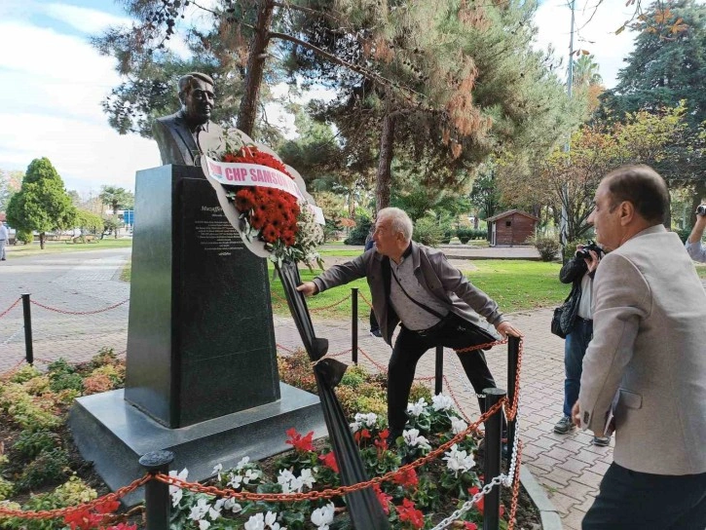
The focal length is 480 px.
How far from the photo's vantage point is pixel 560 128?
49.8ft

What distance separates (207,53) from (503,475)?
13.2 metres

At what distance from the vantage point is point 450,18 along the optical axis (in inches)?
446

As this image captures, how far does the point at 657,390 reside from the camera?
1.61m

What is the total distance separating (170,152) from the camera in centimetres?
411

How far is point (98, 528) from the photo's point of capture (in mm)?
2627

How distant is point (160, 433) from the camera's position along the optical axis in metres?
3.48

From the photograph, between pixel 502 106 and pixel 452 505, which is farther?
pixel 502 106

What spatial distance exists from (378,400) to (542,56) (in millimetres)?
13119

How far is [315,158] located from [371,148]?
2.01m

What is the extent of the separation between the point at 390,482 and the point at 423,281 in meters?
1.42

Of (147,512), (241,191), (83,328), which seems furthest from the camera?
(83,328)

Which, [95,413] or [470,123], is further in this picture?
[470,123]

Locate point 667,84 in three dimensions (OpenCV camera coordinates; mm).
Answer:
(23256, -13354, 35182)

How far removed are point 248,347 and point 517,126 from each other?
1204 cm

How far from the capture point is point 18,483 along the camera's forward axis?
3366 mm

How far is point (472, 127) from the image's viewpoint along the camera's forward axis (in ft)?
33.4

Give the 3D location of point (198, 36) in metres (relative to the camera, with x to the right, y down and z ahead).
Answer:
(-3.77, -5.56, 11.57)

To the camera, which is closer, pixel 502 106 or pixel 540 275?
pixel 502 106

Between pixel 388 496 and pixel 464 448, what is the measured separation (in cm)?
94

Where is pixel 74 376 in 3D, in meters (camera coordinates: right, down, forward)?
(-3.19, 1.28, 5.44)

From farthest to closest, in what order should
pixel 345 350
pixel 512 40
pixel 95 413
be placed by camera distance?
pixel 512 40
pixel 345 350
pixel 95 413

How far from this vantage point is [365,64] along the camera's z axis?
10.9 metres
